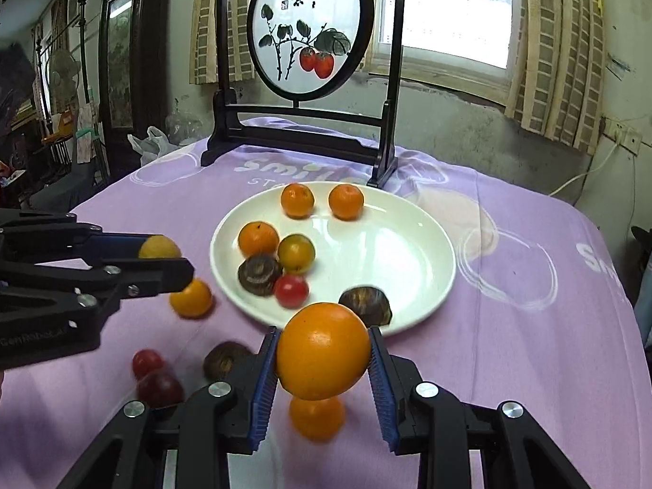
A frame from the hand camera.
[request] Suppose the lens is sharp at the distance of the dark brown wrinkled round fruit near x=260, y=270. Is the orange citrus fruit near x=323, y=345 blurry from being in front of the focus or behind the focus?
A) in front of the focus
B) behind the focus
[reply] A) in front of the focus
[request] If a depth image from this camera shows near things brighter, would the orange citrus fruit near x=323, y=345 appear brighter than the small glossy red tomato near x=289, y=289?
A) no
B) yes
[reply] B) yes
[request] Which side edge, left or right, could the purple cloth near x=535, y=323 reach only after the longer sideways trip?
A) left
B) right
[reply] A) left
